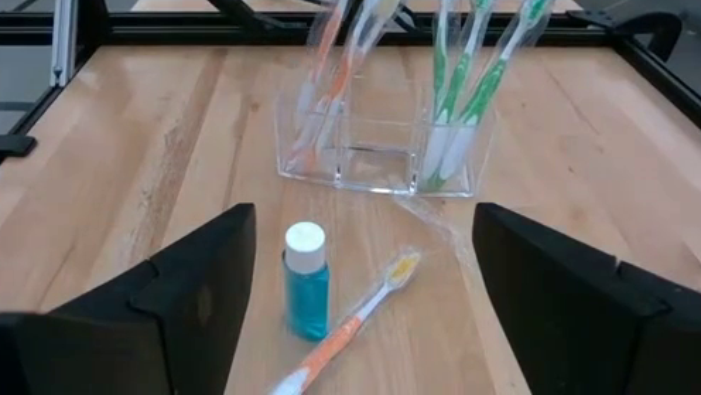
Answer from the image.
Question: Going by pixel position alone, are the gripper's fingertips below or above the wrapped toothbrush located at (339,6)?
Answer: below

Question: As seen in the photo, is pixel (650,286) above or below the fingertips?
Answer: below

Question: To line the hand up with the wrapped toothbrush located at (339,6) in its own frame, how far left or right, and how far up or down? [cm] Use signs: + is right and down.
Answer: [0.4, -3.0]

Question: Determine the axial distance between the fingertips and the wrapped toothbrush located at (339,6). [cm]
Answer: 26.9

